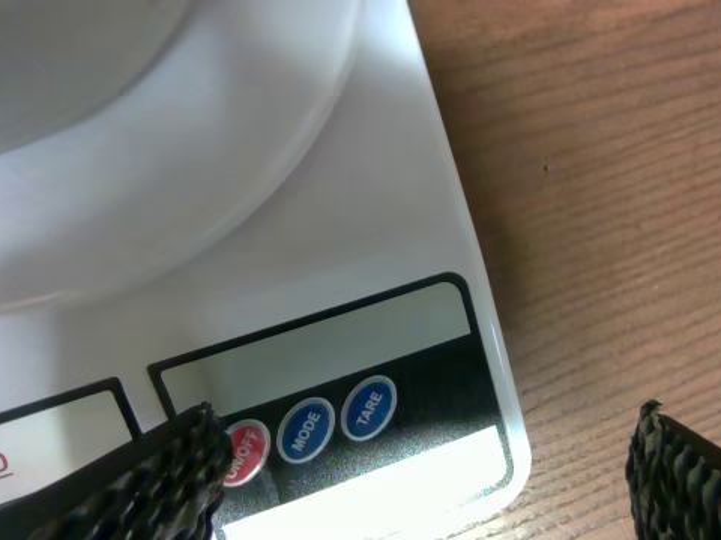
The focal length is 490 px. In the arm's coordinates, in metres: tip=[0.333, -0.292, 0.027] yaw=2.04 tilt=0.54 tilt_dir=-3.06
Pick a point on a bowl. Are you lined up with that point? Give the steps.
Bowl: pixel (131, 120)
Spot straight below the gripper: (414, 422)
Error right in the picture ~ -0.052 m
Error up in the picture ~ 0.058 m
Picture right, in the arm's axes = (cos(yaw), sin(yaw)) = (cos(2.04), sin(2.04)) = (-0.452, 0.892)
Picture up, in the arm's axes = (-sin(yaw), cos(yaw)) = (-0.892, -0.452)
Move = error right * picture right + error up * picture up = -0.052 * (-0.452, 0.892) + 0.058 * (-0.892, -0.452) = (-0.028, -0.073) m
New position = tip + move = (0.333, -0.292) + (-0.028, -0.073) = (0.305, -0.365) m
Length of the move = sqrt((-0.028)**2 + (-0.073)**2) = 0.078 m
Lined up (within 0.02 m)? 0.078 >= 0.02, so no
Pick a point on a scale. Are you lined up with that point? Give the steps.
Scale: pixel (401, 225)
Spot straight below the gripper: (414, 422)
Error right in the picture ~ -0.004 m
Error up in the picture ~ 0.045 m
Picture right, in the arm's axes = (cos(yaw), sin(yaw)) = (cos(2.04), sin(2.04)) = (-0.452, 0.892)
Picture up, in the arm's axes = (-sin(yaw), cos(yaw)) = (-0.892, -0.452)
Move = error right * picture right + error up * picture up = -0.004 * (-0.452, 0.892) + 0.045 * (-0.892, -0.452) = (-0.038, -0.024) m
New position = tip + move = (0.333, -0.292) + (-0.038, -0.024) = (0.295, -0.316) m
Length of the move = sqrt((-0.038)**2 + (-0.024)**2) = 0.045 m
Lined up (within 0.02 m)? 0.045 >= 0.02, so no
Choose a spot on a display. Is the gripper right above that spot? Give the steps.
Display: pixel (317, 344)
Spot straight below the gripper: (414, 422)
Error right in the picture ~ -0.022 m
Error up in the picture ~ 0.019 m
Picture right, in the arm's axes = (cos(yaw), sin(yaw)) = (cos(2.04), sin(2.04)) = (-0.452, 0.892)
Picture up, in the arm's axes = (-sin(yaw), cos(yaw)) = (-0.892, -0.452)
Move = error right * picture right + error up * picture up = -0.022 * (-0.452, 0.892) + 0.019 * (-0.892, -0.452) = (-0.007, -0.028) m
New position = tip + move = (0.333, -0.292) + (-0.007, -0.028) = (0.326, -0.320) m
Length of the move = sqrt((-0.007)**2 + (-0.028)**2) = 0.029 m
Lined up (within 0.02 m)? 0.029 >= 0.02, so no
